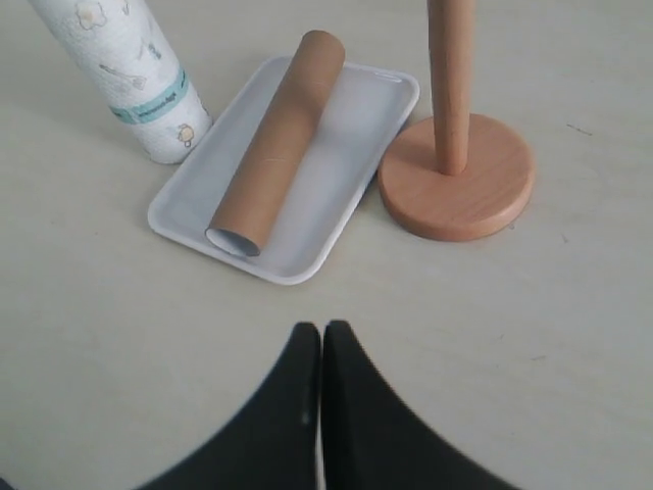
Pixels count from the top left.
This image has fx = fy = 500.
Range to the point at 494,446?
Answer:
0.327 m.
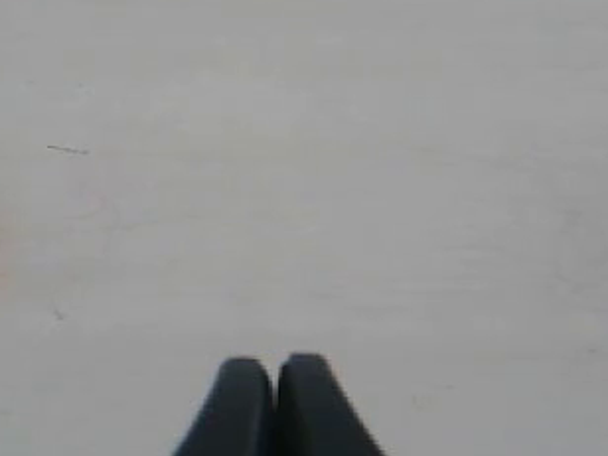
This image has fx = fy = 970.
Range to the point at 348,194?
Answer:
0.451 m.
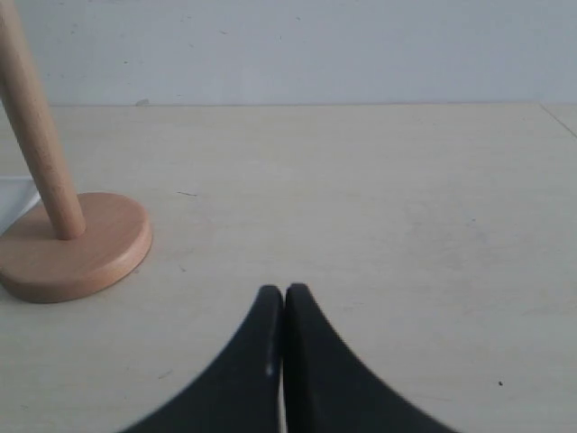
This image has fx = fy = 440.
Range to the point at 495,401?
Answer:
0.284 m.
